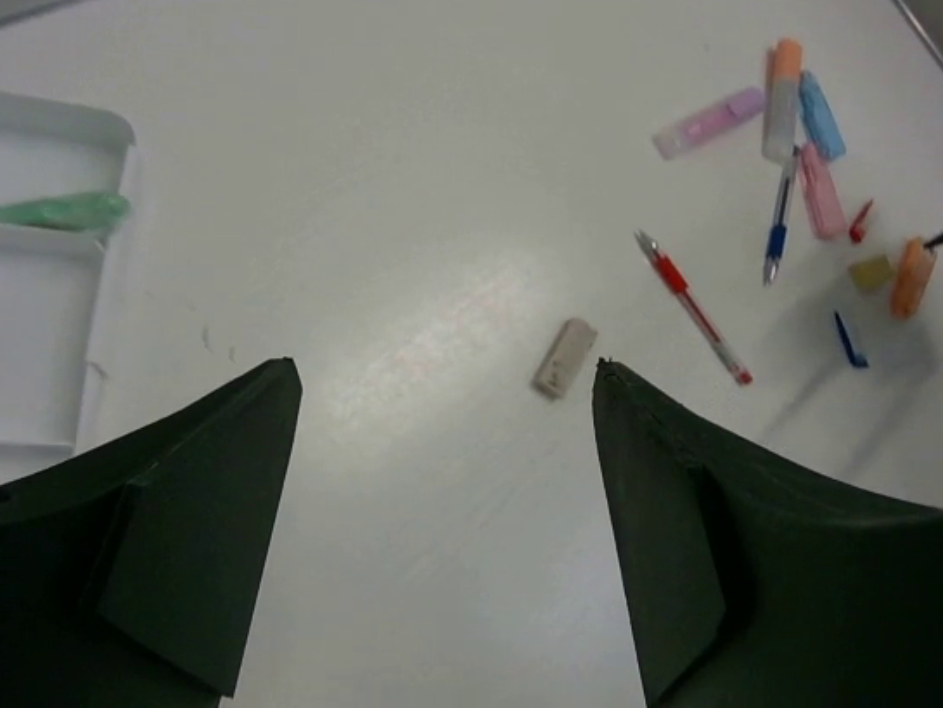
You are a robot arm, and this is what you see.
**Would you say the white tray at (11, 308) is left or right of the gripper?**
Left

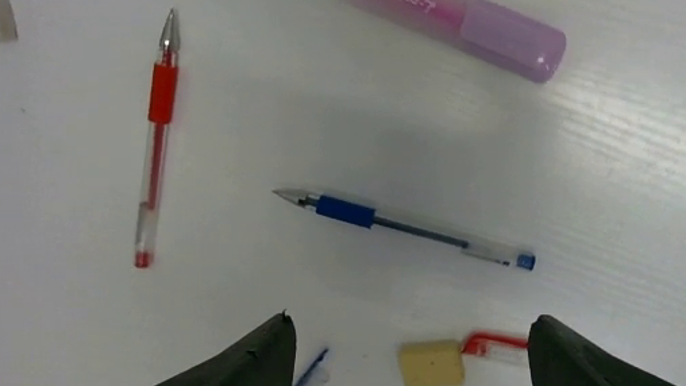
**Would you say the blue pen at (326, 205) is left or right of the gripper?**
Left

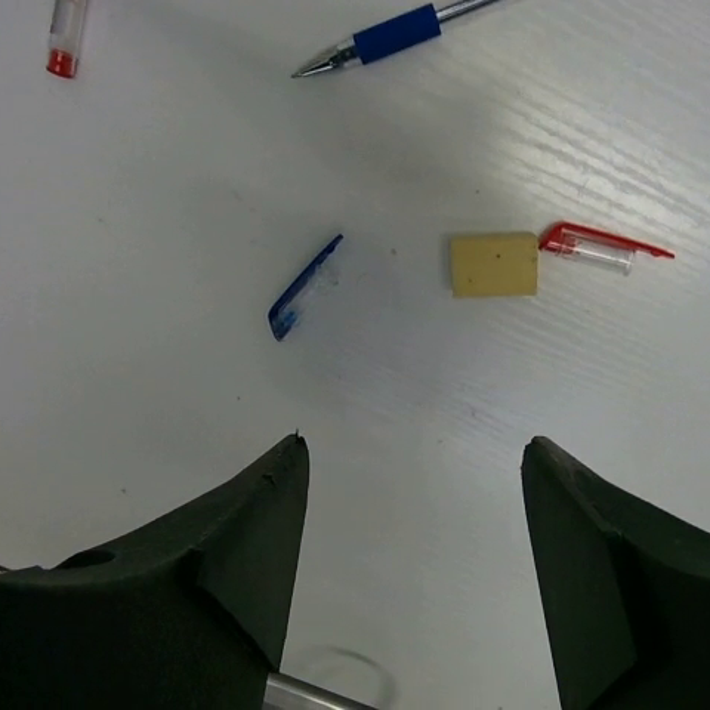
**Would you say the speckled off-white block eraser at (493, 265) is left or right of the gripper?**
Right

